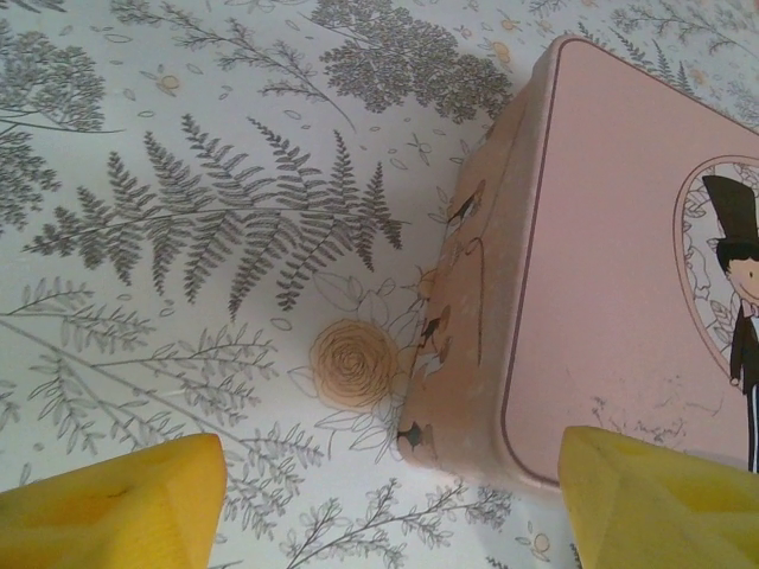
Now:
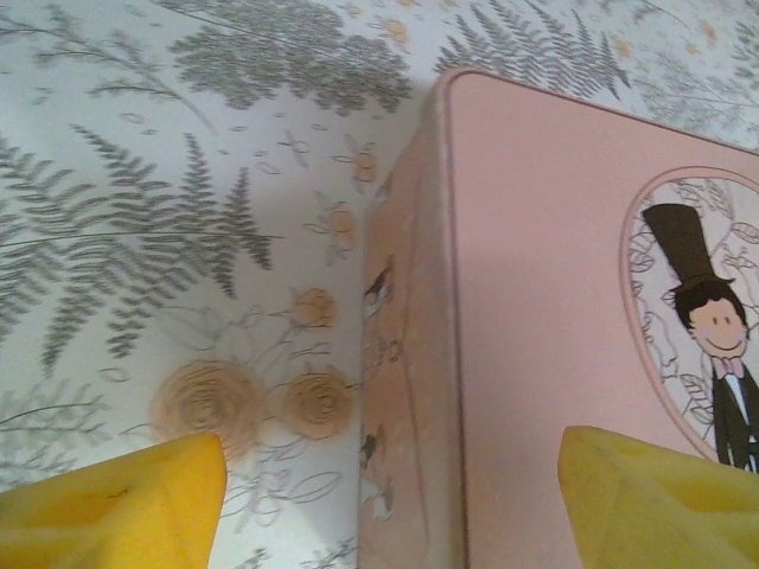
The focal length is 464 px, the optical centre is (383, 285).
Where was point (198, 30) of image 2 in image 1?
[342, 43]
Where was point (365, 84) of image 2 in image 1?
[476, 97]
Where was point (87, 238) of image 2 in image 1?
[259, 211]
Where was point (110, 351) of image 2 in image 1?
[278, 304]
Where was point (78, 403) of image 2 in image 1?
[255, 344]
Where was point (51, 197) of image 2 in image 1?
[232, 175]
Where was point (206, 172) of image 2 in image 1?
[350, 163]
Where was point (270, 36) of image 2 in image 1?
[399, 51]
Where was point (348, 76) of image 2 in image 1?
[461, 89]
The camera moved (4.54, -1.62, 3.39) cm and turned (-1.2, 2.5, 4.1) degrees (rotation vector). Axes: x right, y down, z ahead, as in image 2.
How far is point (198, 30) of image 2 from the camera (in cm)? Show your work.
Match in image 1: (342, 43)
Lens distortion: small
Corrected for the turn = (342, 43) rotated by (1.2, -2.5, -4.1) degrees = (303, 33)
Parallax in x = 303 − 198 = 105 px
Pixels from centre = 303 − 383 = -80 px
Depth = (focal length × move right − pixels from centre × move ahead) ÷ parallax = (464 × 4.54 − (-80) × 3.39) ÷ 105 = (2106.56 − (-271.2)) ÷ 105 = 2377.76 ÷ 105 = 22.6 cm
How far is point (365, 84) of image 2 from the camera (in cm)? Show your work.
Match in image 1: (476, 97)
Lens distortion: small
Corrected for the turn = (476, 97) rotated by (1.2, -2.5, -4.1) degrees = (442, 82)
Parallax in x = 442 − 365 = 77 px
Pixels from centre = 442 − 383 = 59 px
Depth = (focal length × move right − pixels from centre × move ahead) ÷ parallax = (464 × 4.54 − 59 × 3.39) ÷ 77 = (2106.56 − 200.01) ÷ 77 = 1906.55 ÷ 77 = 24.8 cm
